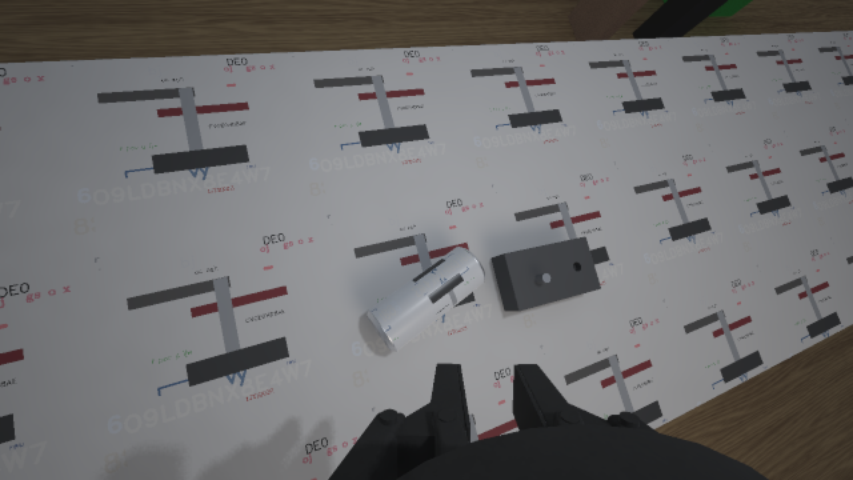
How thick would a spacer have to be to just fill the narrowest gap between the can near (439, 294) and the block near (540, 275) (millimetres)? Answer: roughly 32 mm
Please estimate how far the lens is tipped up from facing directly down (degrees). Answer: roughly 19°
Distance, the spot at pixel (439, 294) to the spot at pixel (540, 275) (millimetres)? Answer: roughly 131 mm
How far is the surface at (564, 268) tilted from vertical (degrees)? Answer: roughly 90°
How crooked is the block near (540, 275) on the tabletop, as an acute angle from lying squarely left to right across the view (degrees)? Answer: roughly 13°
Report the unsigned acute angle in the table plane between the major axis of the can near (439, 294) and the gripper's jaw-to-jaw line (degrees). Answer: roughly 36°
